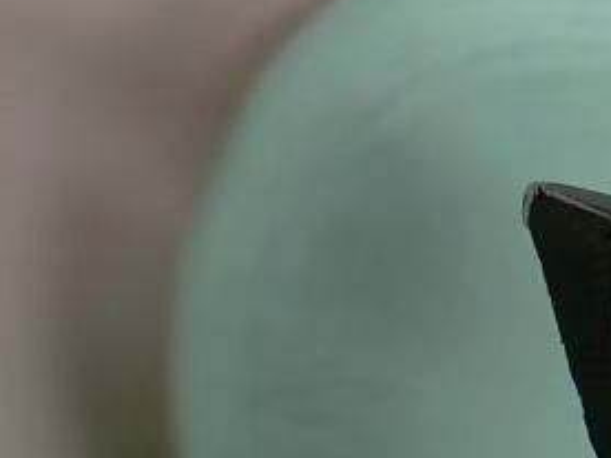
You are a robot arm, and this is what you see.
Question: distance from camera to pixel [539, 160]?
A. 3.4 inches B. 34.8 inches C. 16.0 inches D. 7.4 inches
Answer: D

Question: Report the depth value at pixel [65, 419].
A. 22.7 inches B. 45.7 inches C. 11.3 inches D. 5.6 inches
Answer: D

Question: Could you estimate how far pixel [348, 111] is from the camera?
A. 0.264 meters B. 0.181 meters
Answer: B

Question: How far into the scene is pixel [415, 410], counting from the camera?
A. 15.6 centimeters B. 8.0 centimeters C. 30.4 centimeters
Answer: A

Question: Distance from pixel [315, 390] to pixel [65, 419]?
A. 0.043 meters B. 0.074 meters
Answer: A

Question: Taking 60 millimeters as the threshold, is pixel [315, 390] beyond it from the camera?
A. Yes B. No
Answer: A

